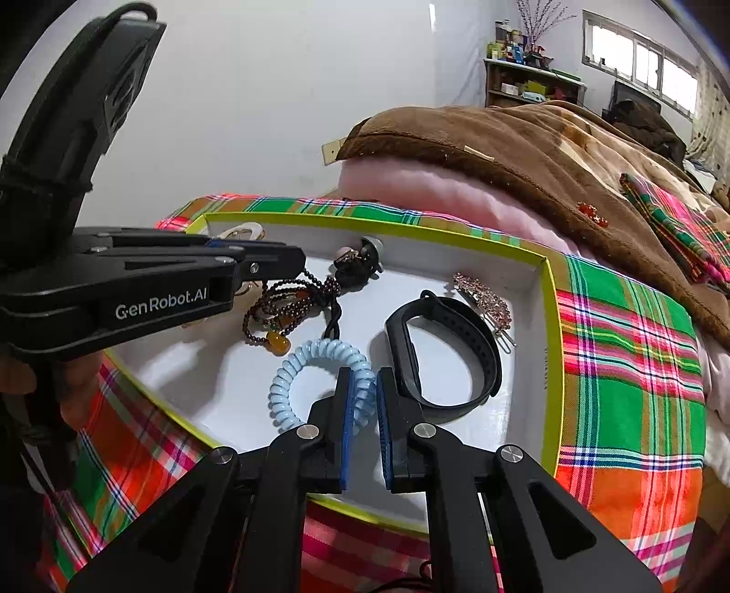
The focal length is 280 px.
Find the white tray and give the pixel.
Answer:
(545,329)

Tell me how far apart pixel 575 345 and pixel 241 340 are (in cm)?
20.8

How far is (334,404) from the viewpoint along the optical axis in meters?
0.090

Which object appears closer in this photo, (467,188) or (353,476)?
(353,476)

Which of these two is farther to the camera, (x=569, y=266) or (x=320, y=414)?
(x=569, y=266)

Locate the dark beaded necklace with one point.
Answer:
(274, 310)

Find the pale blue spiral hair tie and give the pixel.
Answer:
(288, 377)

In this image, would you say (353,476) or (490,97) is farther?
(490,97)

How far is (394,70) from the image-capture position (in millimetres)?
937

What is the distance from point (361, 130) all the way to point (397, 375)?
0.393 meters

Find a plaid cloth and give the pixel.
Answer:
(630, 365)

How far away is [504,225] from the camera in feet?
0.897

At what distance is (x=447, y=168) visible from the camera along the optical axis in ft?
0.973

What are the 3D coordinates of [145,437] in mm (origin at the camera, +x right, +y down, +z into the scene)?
(-136, 82, 123)

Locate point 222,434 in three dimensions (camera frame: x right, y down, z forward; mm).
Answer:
(-75, 68, 126)

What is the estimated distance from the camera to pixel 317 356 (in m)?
0.147

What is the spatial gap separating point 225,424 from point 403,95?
1449mm

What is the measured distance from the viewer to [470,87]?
4.352 feet

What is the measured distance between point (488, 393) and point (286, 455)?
0.093m

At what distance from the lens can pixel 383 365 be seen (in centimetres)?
14.4

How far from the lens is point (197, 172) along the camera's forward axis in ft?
2.257
